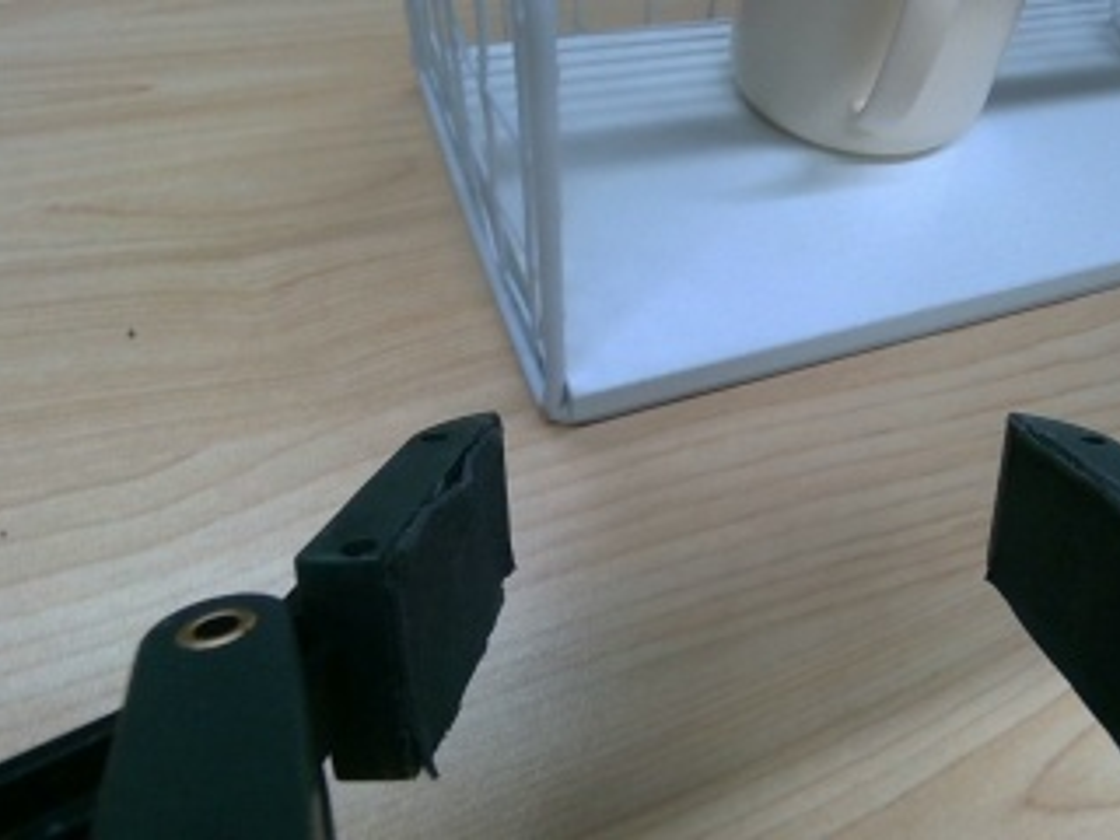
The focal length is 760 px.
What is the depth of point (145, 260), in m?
0.20
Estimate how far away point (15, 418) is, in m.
0.17
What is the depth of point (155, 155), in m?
0.23
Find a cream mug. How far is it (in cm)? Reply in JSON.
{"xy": [838, 96], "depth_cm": 21.7}
